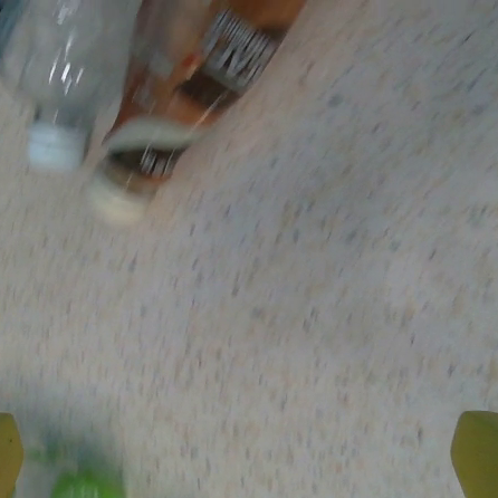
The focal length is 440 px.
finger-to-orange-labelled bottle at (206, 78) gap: 5.5 in.
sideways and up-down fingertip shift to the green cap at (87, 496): Left: 3.4 in / down: 6.3 in.
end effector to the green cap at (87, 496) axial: 4.1 in.
